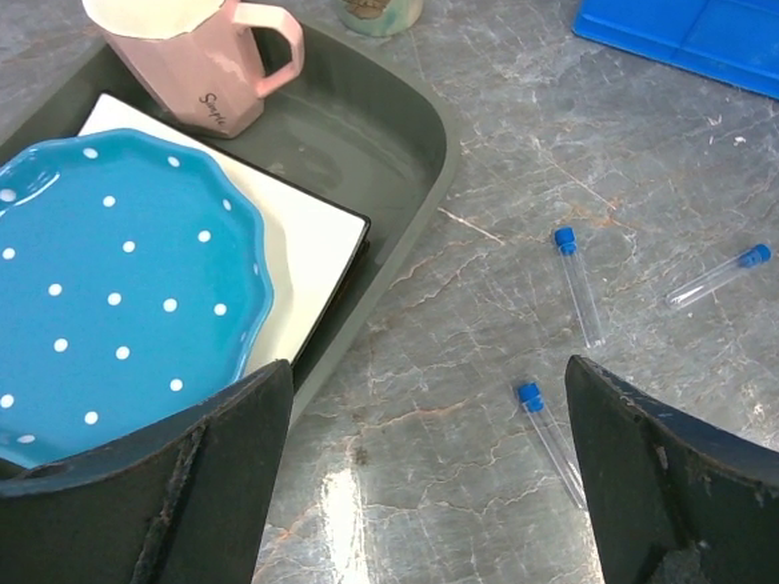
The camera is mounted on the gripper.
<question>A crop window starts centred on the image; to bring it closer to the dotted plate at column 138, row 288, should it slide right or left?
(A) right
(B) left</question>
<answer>(B) left</answer>
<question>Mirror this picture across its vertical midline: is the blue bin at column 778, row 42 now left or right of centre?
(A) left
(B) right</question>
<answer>(A) left</answer>
